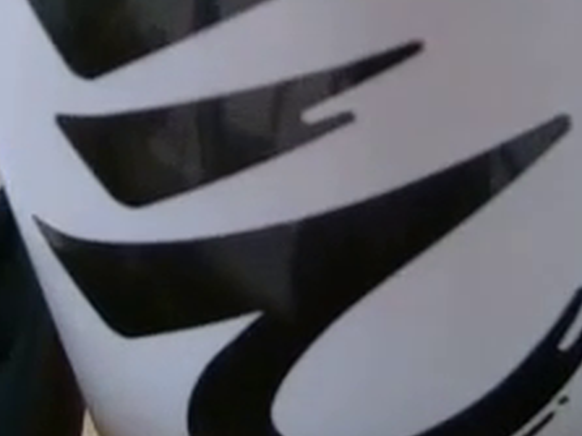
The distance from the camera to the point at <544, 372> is 7.2 centimetres.
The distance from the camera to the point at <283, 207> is 6.2 centimetres.
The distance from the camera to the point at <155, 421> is 7.9 centimetres.
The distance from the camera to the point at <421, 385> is 7.1 centimetres.
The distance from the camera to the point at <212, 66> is 5.8 centimetres.
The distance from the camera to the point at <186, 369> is 7.3 centimetres.
